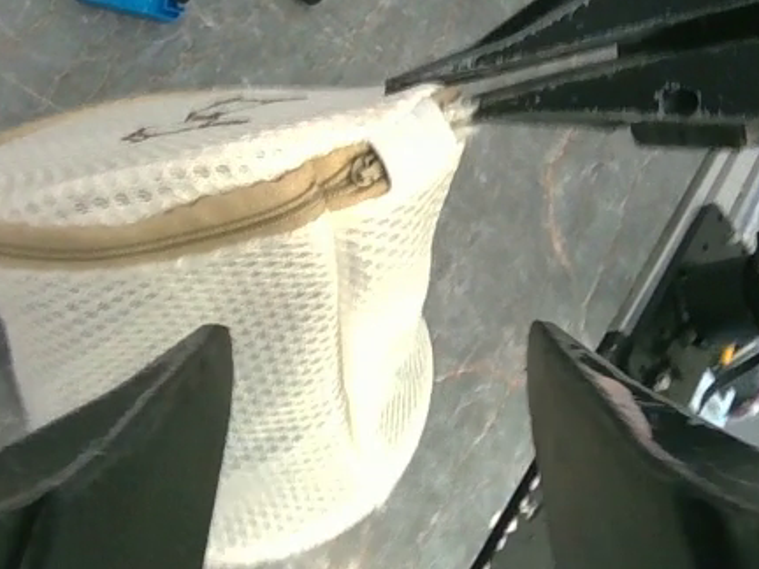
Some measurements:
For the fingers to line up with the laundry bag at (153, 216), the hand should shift 4.8 cm left.
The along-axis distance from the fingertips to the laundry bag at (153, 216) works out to 2.9 cm.
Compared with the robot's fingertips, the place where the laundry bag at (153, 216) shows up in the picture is higher.
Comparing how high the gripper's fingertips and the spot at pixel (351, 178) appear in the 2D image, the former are lower.
